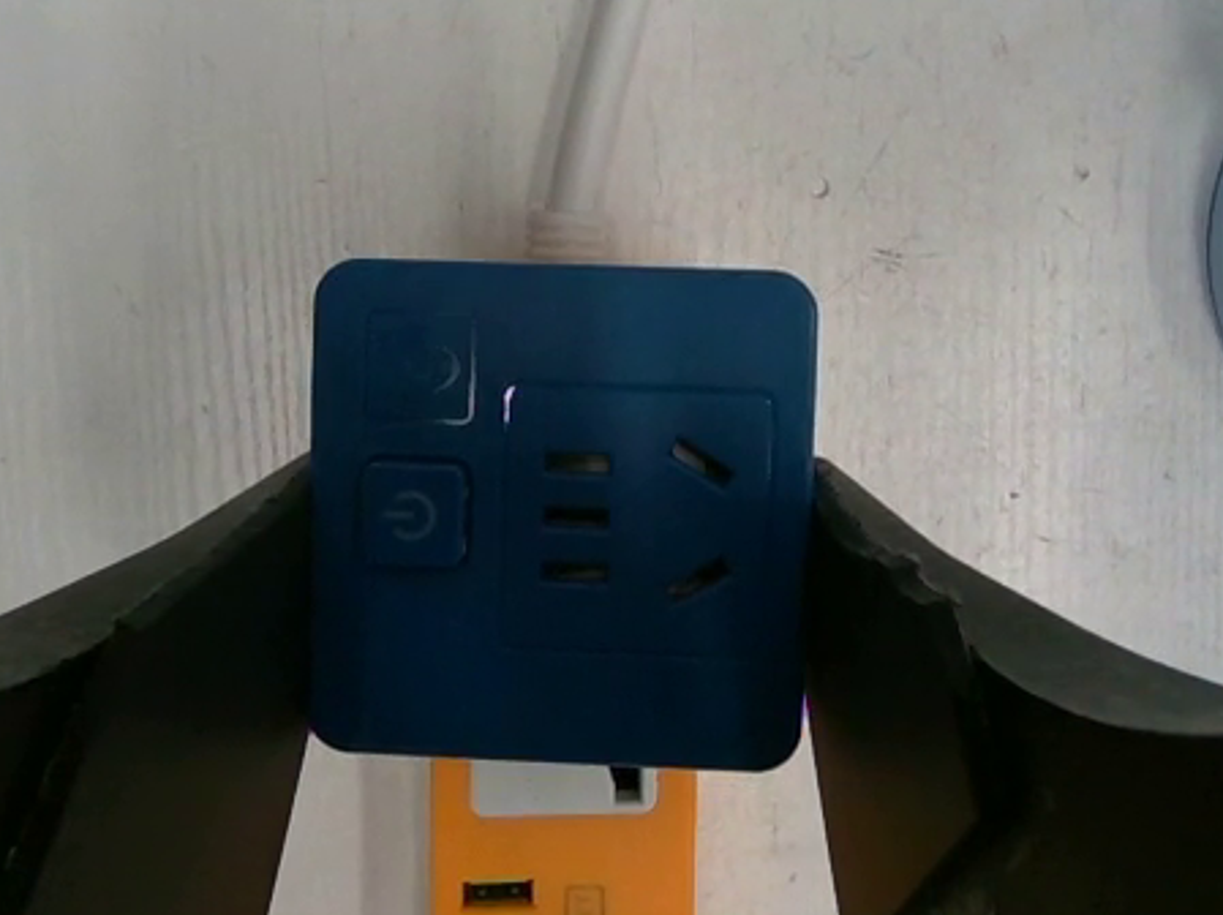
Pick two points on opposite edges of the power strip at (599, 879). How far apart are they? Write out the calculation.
Real span ≈ 4.8 cm
Opposite edges: (431, 879), (693, 879)
Span in pixels = 693 − 431 = 262 px
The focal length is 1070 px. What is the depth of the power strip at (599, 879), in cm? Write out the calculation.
Distance = focal length × real span ÷ span in pixels = 1070 × 4.8 ÷ 262 = 19.6 cm
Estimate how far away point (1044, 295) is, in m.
0.23
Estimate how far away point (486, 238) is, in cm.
21.6
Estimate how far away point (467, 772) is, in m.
0.19
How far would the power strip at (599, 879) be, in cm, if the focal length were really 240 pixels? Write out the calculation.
Distance = focal length × real span ÷ span in pixels = 240 × 4.8 ÷ 262 = 4.4 cm
